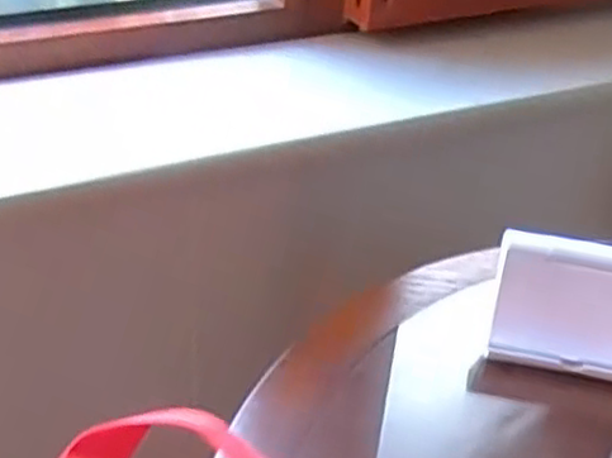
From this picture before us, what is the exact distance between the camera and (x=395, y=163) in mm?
628

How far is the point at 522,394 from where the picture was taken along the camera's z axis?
51.2cm

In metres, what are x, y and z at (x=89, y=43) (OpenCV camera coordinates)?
(-0.173, -0.148, 0.659)

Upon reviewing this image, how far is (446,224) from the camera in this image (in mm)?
663

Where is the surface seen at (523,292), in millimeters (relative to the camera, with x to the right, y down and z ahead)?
(126, 37, 491)

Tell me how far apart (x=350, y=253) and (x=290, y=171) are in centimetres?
9.1

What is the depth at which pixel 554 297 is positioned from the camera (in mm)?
491

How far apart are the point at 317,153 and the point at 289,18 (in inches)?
6.41

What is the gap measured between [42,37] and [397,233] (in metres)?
0.309

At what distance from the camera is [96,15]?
2.196ft

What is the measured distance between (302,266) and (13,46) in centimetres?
27.1

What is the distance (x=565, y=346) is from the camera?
0.492m

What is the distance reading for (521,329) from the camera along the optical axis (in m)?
0.494

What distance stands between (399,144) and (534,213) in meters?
0.151

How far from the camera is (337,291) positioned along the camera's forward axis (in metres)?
0.657

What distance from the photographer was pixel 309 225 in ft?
2.063

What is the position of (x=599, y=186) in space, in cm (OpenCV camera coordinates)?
(25.1, -3.7, 72.9)
